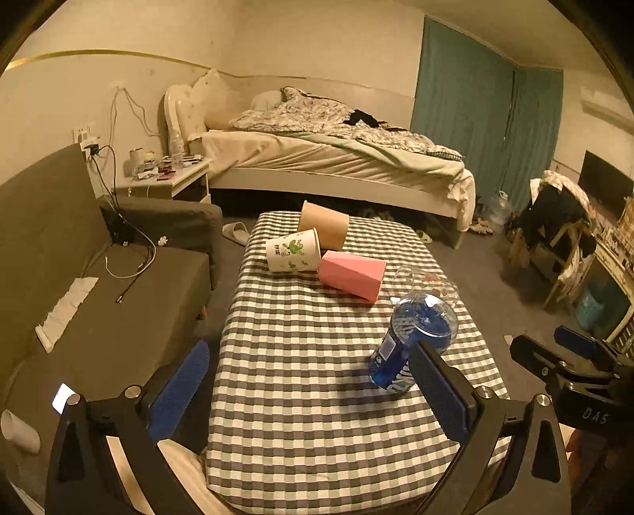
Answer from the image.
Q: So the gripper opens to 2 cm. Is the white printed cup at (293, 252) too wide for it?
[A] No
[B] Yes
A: B
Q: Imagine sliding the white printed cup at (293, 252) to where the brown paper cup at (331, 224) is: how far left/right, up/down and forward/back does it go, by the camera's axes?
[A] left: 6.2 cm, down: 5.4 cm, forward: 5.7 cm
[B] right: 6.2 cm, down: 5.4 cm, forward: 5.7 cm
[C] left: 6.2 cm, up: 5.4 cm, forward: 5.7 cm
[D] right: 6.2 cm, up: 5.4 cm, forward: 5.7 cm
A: D
